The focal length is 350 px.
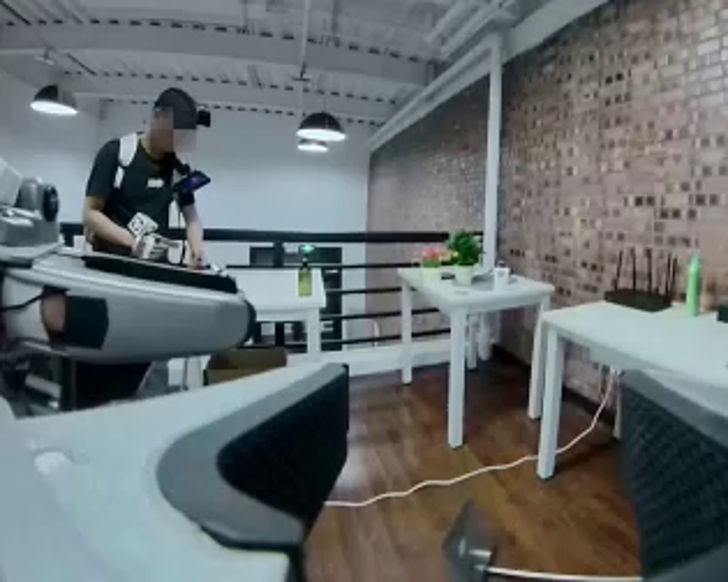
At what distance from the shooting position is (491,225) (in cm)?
236.1

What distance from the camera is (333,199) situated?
6.047m

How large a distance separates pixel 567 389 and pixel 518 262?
915 millimetres

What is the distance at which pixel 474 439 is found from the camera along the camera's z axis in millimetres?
1728

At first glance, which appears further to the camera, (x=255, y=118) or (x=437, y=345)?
(x=255, y=118)

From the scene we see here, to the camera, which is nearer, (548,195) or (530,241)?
(548,195)

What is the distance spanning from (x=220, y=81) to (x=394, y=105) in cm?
279.5

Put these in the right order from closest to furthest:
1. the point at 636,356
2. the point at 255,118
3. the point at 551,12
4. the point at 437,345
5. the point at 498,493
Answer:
1. the point at 636,356
2. the point at 498,493
3. the point at 551,12
4. the point at 437,345
5. the point at 255,118

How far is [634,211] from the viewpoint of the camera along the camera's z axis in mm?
1275

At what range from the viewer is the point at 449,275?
1.841 metres

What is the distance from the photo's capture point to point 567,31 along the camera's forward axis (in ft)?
4.779

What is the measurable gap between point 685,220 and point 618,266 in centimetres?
44.4

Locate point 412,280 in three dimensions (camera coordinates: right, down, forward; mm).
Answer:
(262, -53, 1956)

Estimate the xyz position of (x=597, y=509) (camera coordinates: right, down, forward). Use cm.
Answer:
(81.2, 92.0, 112.4)

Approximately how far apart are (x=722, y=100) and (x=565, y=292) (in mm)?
1346

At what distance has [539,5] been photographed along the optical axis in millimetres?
1644

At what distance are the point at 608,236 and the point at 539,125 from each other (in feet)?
3.070

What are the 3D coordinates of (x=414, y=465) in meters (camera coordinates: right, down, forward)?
(0.194, 0.807, 1.612)

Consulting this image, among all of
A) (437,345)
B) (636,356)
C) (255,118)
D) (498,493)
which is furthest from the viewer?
(255,118)

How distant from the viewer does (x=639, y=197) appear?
1.232m

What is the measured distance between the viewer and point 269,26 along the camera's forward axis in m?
3.053

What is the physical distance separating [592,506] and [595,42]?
7.493 ft

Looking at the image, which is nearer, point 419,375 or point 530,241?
point 530,241
